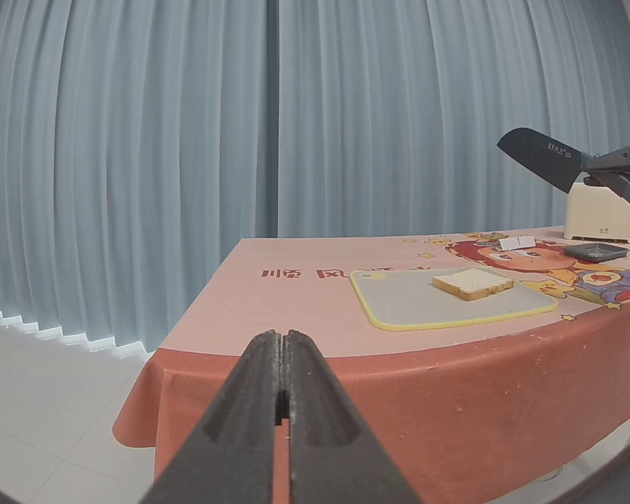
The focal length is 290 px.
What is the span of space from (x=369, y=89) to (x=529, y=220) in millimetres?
1166

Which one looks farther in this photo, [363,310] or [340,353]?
[363,310]

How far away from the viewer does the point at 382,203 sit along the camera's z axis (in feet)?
4.408

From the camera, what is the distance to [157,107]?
110.8 centimetres

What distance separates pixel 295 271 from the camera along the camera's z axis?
0.510 m

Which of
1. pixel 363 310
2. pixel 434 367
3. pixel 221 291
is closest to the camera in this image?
pixel 434 367

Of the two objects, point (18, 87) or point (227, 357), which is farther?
point (18, 87)

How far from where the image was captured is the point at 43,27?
33.24 inches

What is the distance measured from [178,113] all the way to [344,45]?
87.3 centimetres

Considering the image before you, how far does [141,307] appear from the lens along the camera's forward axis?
1330mm

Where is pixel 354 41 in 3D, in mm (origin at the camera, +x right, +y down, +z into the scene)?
(223, -998, 1140)

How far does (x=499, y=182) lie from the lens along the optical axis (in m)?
1.390

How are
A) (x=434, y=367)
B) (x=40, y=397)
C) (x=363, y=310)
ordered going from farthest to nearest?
(x=40, y=397) > (x=363, y=310) > (x=434, y=367)

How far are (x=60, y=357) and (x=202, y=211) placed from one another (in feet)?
3.795

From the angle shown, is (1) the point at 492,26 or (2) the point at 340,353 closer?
(2) the point at 340,353

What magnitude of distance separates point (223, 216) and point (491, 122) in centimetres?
146.8

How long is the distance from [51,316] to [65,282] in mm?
301

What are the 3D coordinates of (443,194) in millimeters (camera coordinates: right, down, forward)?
(635, -260, 1342)

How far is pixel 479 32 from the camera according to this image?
1180mm

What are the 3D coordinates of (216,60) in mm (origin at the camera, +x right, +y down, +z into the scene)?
(-436, -862, 1051)

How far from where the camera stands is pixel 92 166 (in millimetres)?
1114

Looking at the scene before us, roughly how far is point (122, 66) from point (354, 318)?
1.553 meters

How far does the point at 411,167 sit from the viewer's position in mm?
1302
